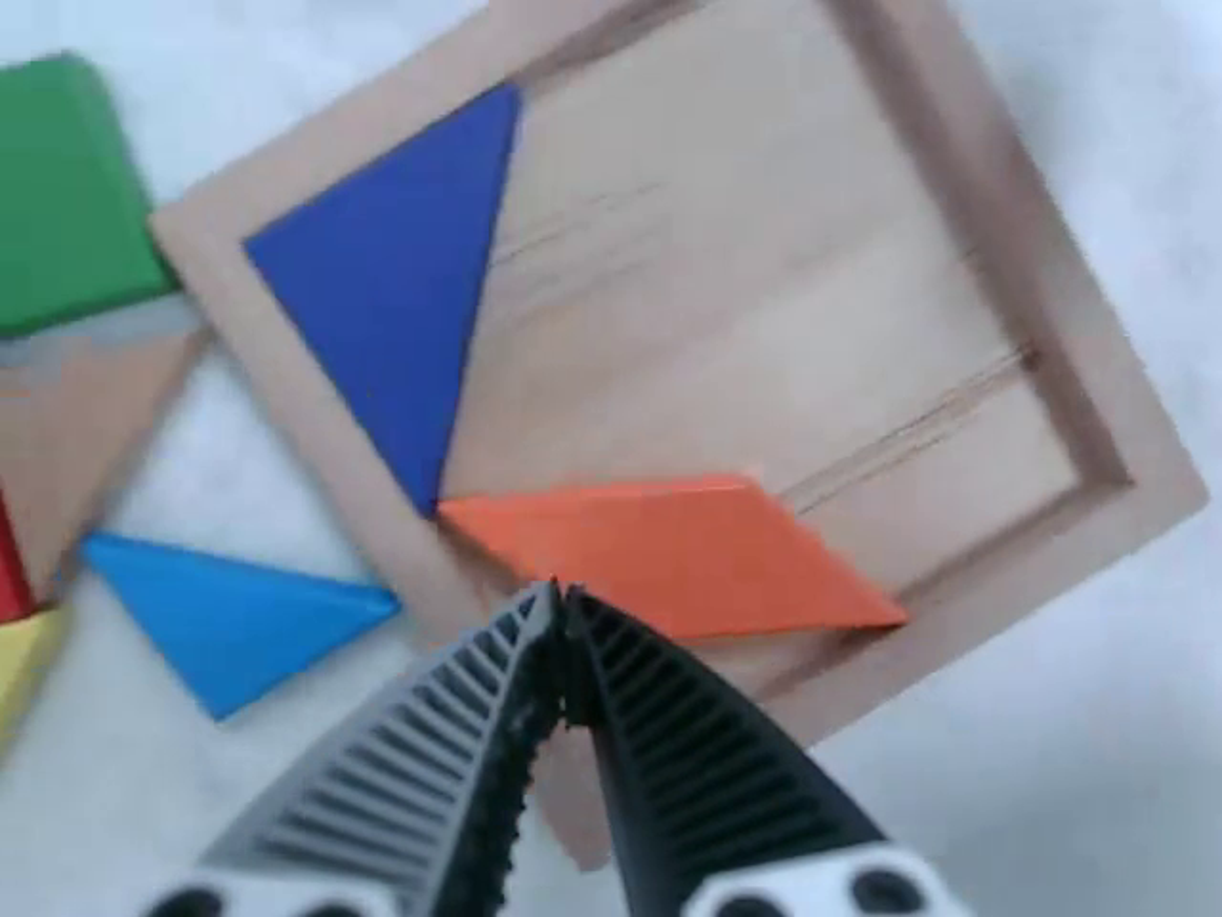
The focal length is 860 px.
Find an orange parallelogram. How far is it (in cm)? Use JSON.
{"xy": [669, 554], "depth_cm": 13.4}
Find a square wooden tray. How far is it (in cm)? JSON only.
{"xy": [955, 174], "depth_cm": 13.4}
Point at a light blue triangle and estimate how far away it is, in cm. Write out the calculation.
Location: (230, 612)
Opposite edges: (213, 719), (245, 561)
Apparent size = √((245 - 213)² + (719 - 561)²) = 161 px
True size ≈ 2.5 cm
Distance from the camera = focal length × true size / apparent size = 860 × 2.5 / 161 = 13.4 cm
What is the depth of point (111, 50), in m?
0.132
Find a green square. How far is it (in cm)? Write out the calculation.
Location: (67, 193)
Opposite edges: (19, 66), (90, 314)
Apparent size = √((90 - 19)² + (314 - 66)²) = 258 px
True size ≈ 3.6 cm
Distance from the camera = focal length × true size / apparent size = 860 × 3.6 / 258 = 12.0 cm
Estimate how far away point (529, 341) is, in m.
0.136
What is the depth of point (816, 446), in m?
0.139
